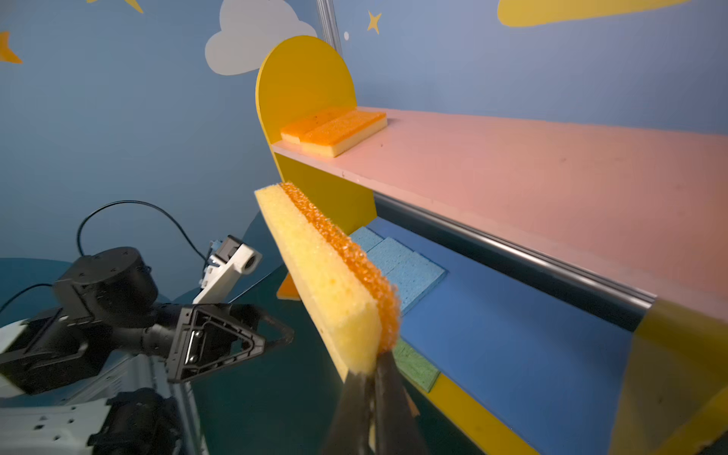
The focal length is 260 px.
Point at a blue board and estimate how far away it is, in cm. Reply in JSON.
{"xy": [532, 356], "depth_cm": 34.9}
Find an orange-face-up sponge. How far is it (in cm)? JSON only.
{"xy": [330, 139], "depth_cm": 32.9}
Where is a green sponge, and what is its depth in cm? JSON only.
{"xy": [421, 372], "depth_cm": 46.6}
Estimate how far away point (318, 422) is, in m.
0.461
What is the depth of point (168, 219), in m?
0.639
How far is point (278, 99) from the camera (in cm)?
41.2
